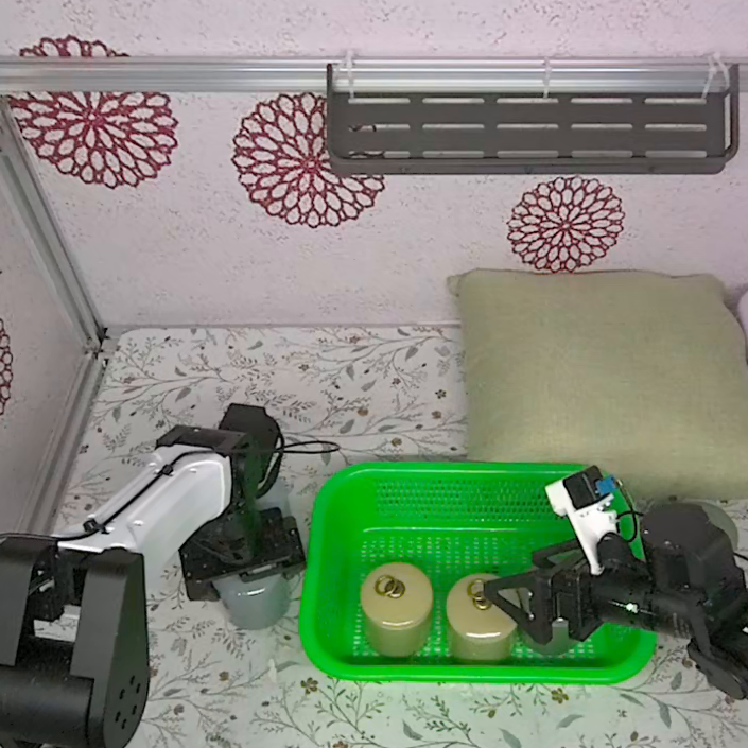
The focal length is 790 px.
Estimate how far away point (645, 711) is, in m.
0.870
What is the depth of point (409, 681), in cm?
89.0
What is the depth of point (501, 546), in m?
0.998
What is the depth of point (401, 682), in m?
0.890
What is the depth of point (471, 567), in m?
0.982
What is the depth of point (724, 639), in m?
0.617
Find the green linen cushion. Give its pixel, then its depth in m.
(640, 372), 1.009 m
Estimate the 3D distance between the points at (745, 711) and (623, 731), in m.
0.139
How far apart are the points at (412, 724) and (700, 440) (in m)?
0.478
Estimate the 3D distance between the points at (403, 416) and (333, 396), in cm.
10.9
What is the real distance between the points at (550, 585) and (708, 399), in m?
0.417
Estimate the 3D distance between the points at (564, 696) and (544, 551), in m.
0.178
